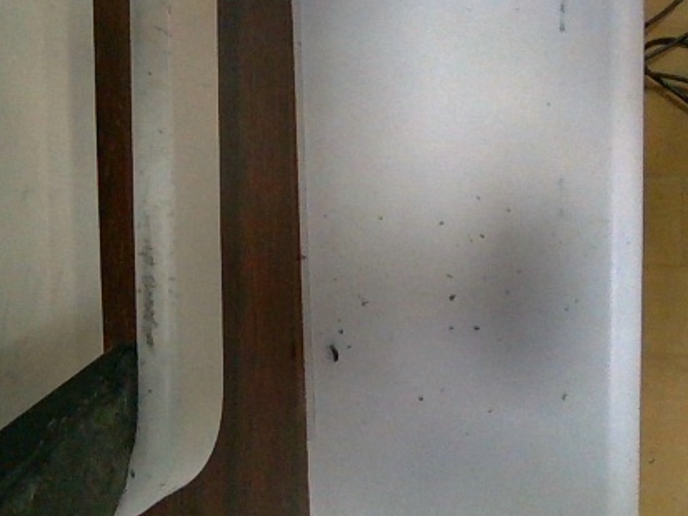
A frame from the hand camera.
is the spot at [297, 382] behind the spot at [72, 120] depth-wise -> yes
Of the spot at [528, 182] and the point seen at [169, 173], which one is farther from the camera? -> the spot at [528, 182]
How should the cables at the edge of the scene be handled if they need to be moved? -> They should be lifted gently without pulling or sharply bending them.
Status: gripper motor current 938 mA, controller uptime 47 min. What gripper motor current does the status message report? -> 938 mA.
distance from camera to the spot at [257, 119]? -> around 19.2cm
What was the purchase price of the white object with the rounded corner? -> The photo does not reveal its price.
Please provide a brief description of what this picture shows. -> The picture shows a white surface scattered with small dark specks beside dark brown wood, with another white, round-cornered object on the left, a dark pointed object at the lower left and dark cables at the upper right.
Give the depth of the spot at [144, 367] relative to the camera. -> around 9.6cm
